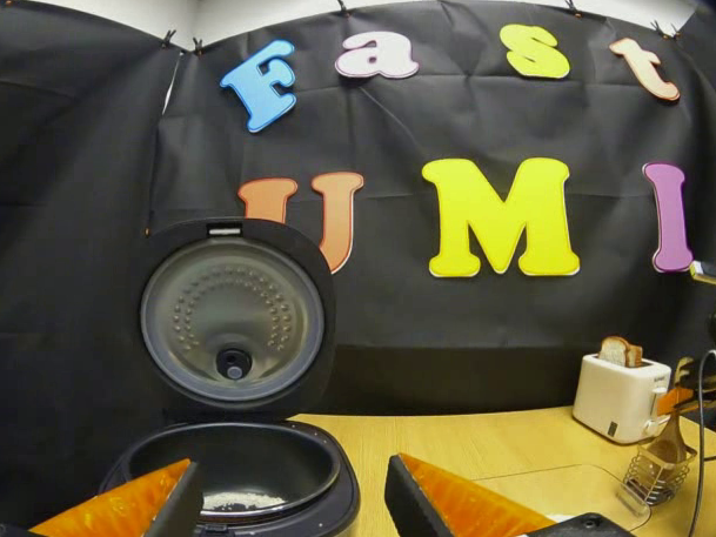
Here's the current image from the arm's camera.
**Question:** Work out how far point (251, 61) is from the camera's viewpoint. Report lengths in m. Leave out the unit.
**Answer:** 0.929

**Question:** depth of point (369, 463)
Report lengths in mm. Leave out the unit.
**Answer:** 524

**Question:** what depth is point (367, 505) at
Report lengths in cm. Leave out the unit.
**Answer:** 38.8

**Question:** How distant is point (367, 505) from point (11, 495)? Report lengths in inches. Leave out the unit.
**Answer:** 35.1

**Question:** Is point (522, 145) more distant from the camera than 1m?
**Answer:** No

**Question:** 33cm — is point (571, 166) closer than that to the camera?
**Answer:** No

